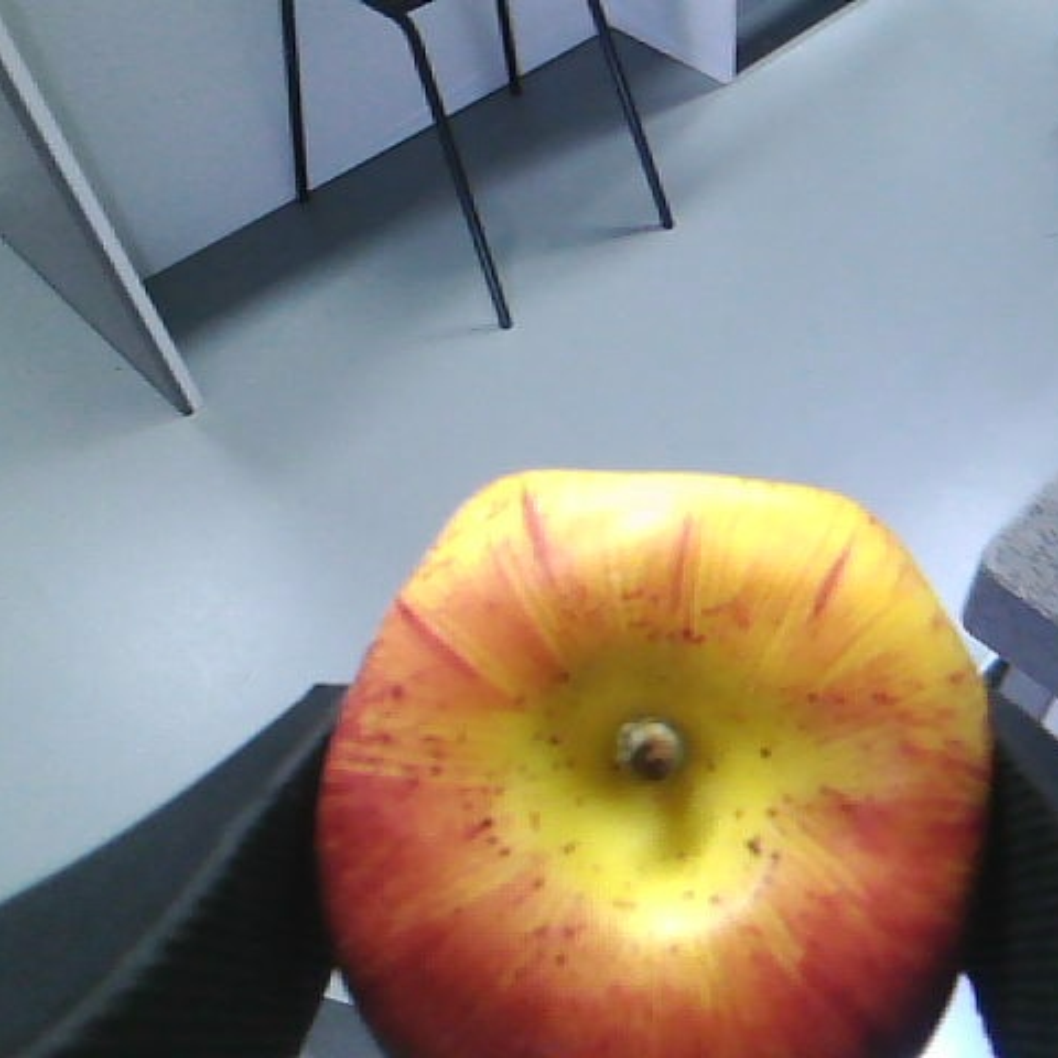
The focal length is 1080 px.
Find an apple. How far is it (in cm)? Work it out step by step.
Location: (653, 799)
Edge pixels: (327, 764), (988, 764)
Span in the image = 988 - 327 = 661 px
Physical span ≈ 5.9 cm
Distance = focal length × physical span / span in the image = 1080 × 5.9 / 661 = 9.6 cm
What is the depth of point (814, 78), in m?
2.100
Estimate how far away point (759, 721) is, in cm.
10.0
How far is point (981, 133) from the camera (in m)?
1.979
